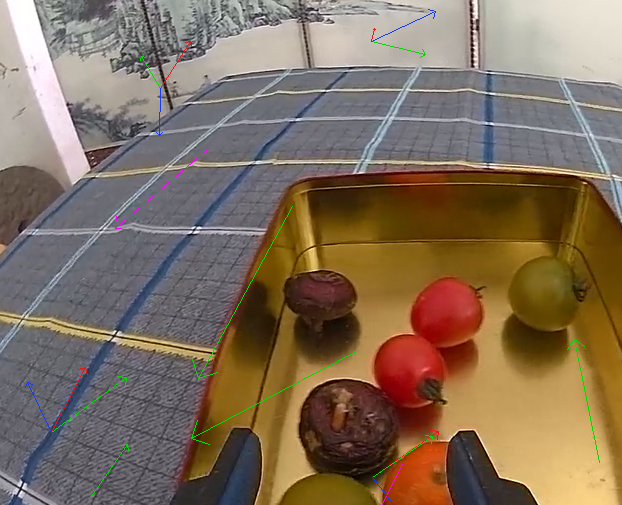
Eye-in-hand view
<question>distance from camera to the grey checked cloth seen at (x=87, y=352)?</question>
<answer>24.6 cm.</answer>
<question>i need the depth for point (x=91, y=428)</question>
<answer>20.0 cm.</answer>
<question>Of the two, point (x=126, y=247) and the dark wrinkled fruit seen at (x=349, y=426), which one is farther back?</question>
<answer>Point (x=126, y=247).</answer>
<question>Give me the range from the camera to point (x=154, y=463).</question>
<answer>18.0 cm.</answer>
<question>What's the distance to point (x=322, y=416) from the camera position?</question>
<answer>16.1 cm.</answer>
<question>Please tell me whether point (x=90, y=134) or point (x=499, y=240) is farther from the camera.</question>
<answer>Point (x=90, y=134).</answer>
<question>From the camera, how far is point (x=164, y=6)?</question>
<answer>118.7 cm.</answer>
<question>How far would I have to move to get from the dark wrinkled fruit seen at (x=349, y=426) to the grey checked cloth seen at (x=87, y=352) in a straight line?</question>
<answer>17.3 cm.</answer>
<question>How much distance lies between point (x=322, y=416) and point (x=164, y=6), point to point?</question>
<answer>138.0 cm.</answer>
